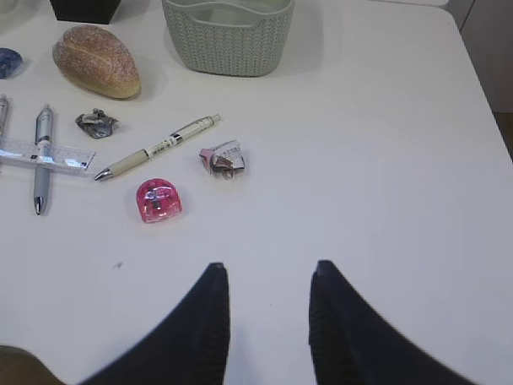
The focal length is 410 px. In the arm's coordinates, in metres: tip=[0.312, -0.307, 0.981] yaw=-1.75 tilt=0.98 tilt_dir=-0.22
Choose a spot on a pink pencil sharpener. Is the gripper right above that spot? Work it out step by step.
Pink pencil sharpener: at (159, 202)
Spot straight below the gripper: (244, 378)
Error right in the picture ≈ -0.080 m
Error up in the picture ≈ 0.147 m
Picture right, in the arm's axes = (cos(yaw), sin(yaw)) = (cos(-1.75), sin(-1.75)) = (-0.178, -0.984)
Picture up, in the arm's axes = (-sin(yaw), cos(yaw)) = (0.984, -0.178)
Move = error right * picture right + error up * picture up = -0.080 * (-0.178, -0.984) + 0.147 * (0.984, -0.178) = (0.159, 0.053) m
Target = tip + move = (0.312, -0.307) + (0.159, 0.053) = (0.471, -0.254) m
Distance to move = sqrt(0.159^2 + 0.053^2) = 0.168 m
Lined up (within 0.02 m)? 0.168 >= 0.02, so no
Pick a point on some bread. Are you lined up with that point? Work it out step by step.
Bread: at (95, 62)
Spot straight below the gripper: (244, 378)
Error right in the picture ≈ -0.162 m
Error up in the picture ≈ 0.307 m
Picture right, in the arm's axes = (cos(yaw), sin(yaw)) = (cos(-1.75), sin(-1.75)) = (-0.178, -0.984)
Picture up, in the arm's axes = (-sin(yaw), cos(yaw)) = (0.984, -0.178)
Move = error right * picture right + error up * picture up = -0.162 * (-0.178, -0.984) + 0.307 * (0.984, -0.178) = (0.331, 0.105) m
Target = tip + move = (0.312, -0.307) + (0.331, 0.105) = (0.643, -0.202) m
Distance to move = sqrt(0.331^2 + 0.105^2) = 0.347 m
Lined up (within 0.02 m)? 0.347 >= 0.02, so no
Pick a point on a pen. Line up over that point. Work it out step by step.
Pen: at (156, 149)
Spot straight below the gripper: (244, 378)
Error right in the picture ≈ -0.093 m
Error up in the picture ≈ 0.218 m
Picture right, in the arm's axes = (cos(yaw), sin(yaw)) = (cos(-1.75), sin(-1.75)) = (-0.178, -0.984)
Picture up, in the arm's axes = (-sin(yaw), cos(yaw)) = (0.984, -0.178)
Move = error right * picture right + error up * picture up = -0.093 * (-0.178, -0.984) + 0.218 * (0.984, -0.178) = (0.231, 0.053) m
Target = tip + move = (0.312, -0.307) + (0.231, 0.053) = (0.543, -0.254) m
Distance to move = sqrt(0.231^2 + 0.053^2) = 0.237 m
Lined up already (within 0.02 m)? 0.237 >= 0.02, so no
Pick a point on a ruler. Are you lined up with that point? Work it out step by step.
Ruler: at (46, 155)
Spot straight below the gripper: (244, 378)
Error right in the picture ≈ -0.196 m
Error up in the picture ≈ 0.204 m
Picture right, in the arm's axes = (cos(yaw), sin(yaw)) = (cos(-1.75), sin(-1.75)) = (-0.178, -0.984)
Picture up, in the arm's axes = (-sin(yaw), cos(yaw)) = (0.984, -0.178)
Move = error right * picture right + error up * picture up = -0.196 * (-0.178, -0.984) + 0.204 * (0.984, -0.178) = (0.236, 0.157) m
Target = tip + move = (0.312, -0.307) + (0.236, 0.157) = (0.548, -0.150) m
Distance to move = sqrt(0.236^2 + 0.157^2) = 0.283 m
Lined up (within 0.02 m)? 0.283 >= 0.02, so no
